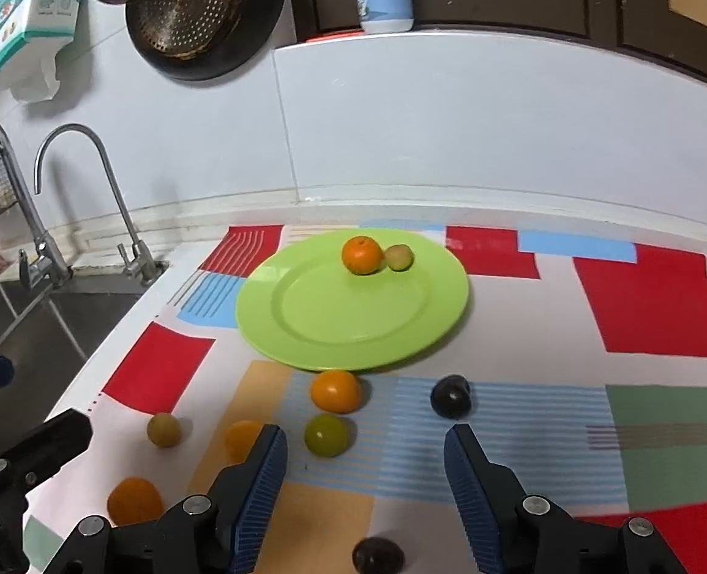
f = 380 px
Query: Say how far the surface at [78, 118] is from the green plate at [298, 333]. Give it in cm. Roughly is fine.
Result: 54cm
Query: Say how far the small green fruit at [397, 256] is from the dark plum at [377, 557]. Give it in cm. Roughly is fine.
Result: 28cm
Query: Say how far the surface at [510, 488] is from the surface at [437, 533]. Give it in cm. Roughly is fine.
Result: 13cm
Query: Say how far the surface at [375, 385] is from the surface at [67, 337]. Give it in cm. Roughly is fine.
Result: 45cm
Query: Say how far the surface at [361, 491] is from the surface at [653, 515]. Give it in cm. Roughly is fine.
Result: 19cm
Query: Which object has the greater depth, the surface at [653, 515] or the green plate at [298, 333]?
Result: The green plate at [298, 333]
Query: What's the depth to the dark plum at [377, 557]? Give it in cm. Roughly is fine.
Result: 15cm
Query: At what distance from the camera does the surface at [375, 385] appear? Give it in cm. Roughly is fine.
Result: 27cm
